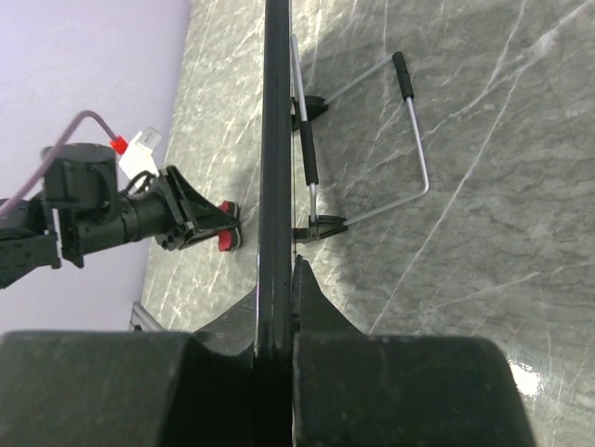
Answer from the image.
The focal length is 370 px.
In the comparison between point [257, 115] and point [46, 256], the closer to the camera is point [46, 256].
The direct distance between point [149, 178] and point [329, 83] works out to 26 centimeters.
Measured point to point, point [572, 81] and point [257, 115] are 40 centimeters apart.
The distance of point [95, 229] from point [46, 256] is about 5 centimeters.
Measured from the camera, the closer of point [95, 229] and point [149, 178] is point [95, 229].
